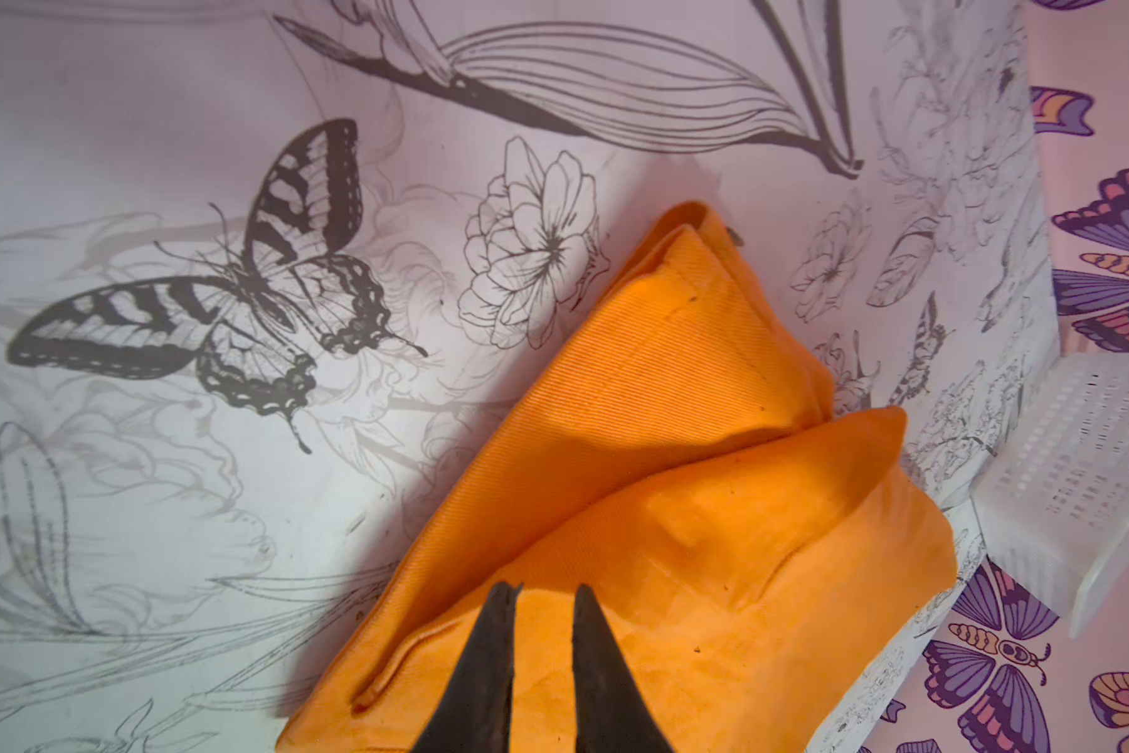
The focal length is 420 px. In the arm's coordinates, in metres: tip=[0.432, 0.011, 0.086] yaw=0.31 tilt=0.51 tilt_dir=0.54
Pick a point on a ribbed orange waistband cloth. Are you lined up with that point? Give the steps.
Ribbed orange waistband cloth: at (672, 479)
Where the gripper would land: (462, 470)
Error right in the image ≈ 0.081 m
Error up in the image ≈ -0.020 m
Image right, in the arm's axes = (cos(yaw), sin(yaw)) = (cos(0.31), sin(0.31)) = (0.952, 0.305)
Image up, in the arm's axes = (-sin(yaw), cos(yaw)) = (-0.305, 0.952)
Move = error right · image right + error up · image up = 0.081 · (0.952, 0.305) + (-0.020) · (-0.305, 0.952) = (0.083, 0.006) m
New position = tip + move = (0.432, 0.011) + (0.083, 0.006) = (0.515, 0.017) m
Distance to move = √(0.083² + 0.006²) = 0.083 m
Lined up (within 0.02 m)? 0.083 ≥ 0.02, so no
